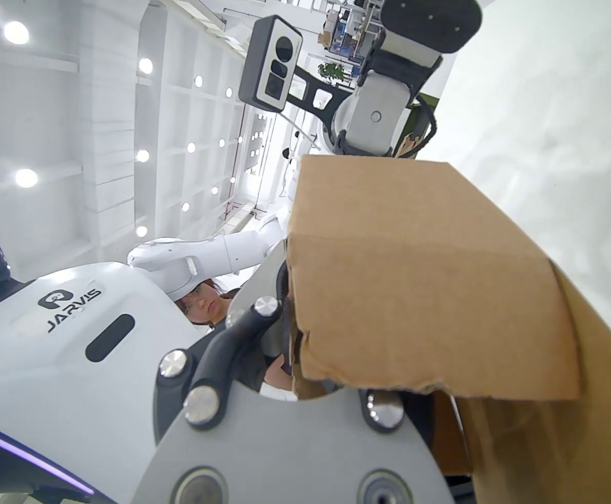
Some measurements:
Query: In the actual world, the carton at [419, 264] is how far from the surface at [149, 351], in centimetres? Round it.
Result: around 36 centimetres
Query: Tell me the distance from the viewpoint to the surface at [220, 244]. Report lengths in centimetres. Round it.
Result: around 51 centimetres
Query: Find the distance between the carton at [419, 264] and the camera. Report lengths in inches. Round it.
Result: around 3 inches
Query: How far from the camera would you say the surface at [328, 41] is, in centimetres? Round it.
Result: around 473 centimetres
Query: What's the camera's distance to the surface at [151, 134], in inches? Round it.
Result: around 171 inches
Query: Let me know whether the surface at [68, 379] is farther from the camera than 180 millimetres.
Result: yes
